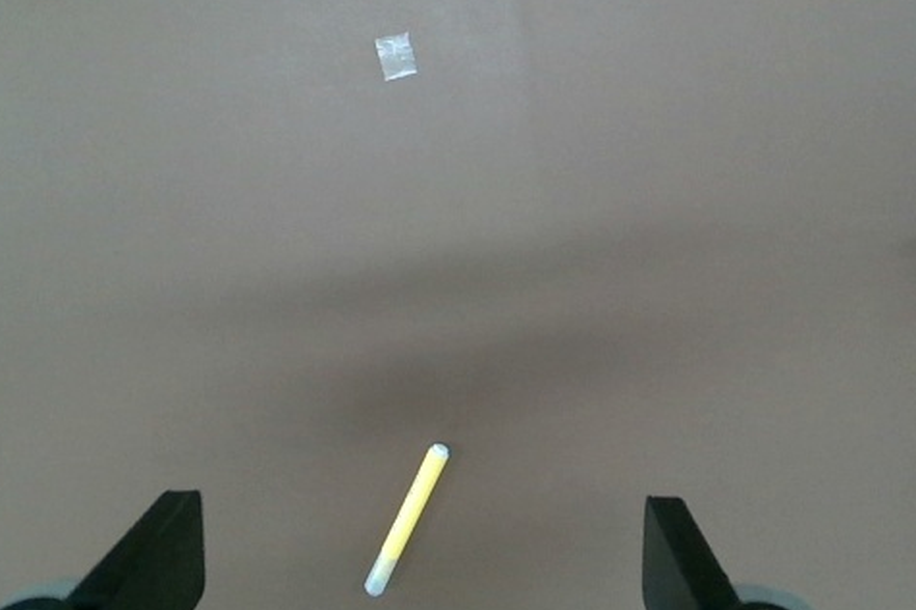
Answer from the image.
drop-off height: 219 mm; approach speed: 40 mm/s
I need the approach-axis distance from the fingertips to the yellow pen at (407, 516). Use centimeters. 40.1 centimetres
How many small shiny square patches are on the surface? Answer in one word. One
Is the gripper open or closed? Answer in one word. Open
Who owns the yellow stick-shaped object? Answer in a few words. Can't tell from the photo.
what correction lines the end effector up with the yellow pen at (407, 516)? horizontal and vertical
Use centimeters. 4.1 centimetres left; 19.8 centimetres down
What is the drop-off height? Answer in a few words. 219 mm
